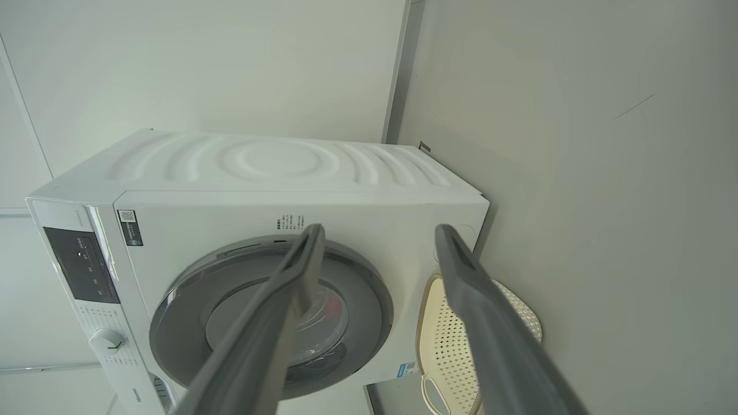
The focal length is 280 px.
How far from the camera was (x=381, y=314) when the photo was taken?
61.9 centimetres

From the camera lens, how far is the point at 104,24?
2.303 feet

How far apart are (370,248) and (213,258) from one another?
11.14 inches

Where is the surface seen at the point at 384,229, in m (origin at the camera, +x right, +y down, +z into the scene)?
(0.035, 0.002, 0.557)

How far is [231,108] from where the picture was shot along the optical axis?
2.921 feet

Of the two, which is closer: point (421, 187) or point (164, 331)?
point (164, 331)

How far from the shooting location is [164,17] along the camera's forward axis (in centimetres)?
73.5

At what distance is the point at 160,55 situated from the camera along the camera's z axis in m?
0.774

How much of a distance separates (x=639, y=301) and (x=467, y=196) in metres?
0.347

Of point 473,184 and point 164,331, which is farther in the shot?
point 473,184

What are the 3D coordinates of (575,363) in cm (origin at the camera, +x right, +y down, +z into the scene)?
(33.0, 21.6, 43.3)

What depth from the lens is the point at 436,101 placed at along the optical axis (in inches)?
33.62

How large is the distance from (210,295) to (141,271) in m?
0.115

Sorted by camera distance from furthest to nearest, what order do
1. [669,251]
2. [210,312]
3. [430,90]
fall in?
[430,90], [210,312], [669,251]

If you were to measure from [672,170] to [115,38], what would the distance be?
3.934 ft

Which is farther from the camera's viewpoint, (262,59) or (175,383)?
(262,59)

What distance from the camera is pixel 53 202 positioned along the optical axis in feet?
1.237

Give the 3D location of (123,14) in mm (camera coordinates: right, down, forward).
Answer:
(-639, -560, 704)

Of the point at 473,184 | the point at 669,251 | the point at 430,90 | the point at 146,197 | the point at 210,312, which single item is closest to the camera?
the point at 669,251

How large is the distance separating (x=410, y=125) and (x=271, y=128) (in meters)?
0.489

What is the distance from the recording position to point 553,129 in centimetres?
48.2

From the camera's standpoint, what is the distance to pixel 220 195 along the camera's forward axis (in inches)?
18.66

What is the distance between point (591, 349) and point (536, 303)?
0.114 metres
